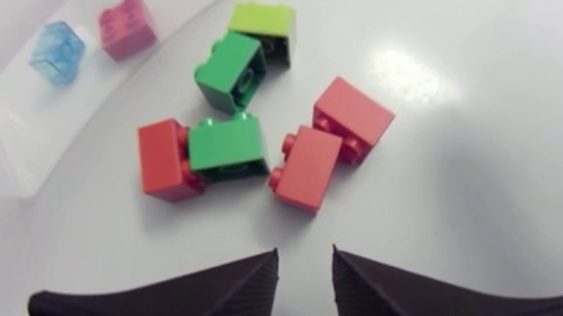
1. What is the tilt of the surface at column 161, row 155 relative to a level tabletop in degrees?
1
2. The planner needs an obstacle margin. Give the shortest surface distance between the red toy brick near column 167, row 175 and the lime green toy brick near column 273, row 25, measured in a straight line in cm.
5.3
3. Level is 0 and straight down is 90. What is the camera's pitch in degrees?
74
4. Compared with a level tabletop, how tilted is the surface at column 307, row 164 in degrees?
2
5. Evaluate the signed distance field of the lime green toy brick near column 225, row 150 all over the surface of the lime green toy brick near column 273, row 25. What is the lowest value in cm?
4.3
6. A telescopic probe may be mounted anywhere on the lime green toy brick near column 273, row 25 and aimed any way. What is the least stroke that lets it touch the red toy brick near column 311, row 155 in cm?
4.8
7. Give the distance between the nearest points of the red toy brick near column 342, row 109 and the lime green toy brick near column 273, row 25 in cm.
3.3
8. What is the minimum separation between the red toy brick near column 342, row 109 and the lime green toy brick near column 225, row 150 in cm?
2.3
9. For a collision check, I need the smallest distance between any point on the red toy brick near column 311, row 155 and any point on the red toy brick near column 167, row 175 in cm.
3.3
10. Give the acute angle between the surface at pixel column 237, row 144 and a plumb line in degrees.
90
